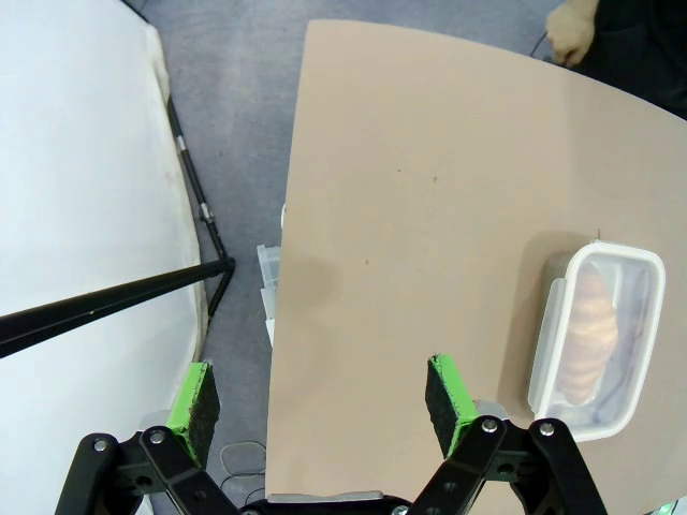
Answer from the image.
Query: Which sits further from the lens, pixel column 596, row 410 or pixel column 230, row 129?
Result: pixel column 230, row 129
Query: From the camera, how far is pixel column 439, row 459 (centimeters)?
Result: Maybe 35.9 cm.
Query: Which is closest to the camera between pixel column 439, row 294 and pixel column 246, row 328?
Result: That would be pixel column 439, row 294.
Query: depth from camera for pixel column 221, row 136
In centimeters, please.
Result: Depth: 114.8 cm.
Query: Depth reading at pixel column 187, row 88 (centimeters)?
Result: It's 112.7 cm away.
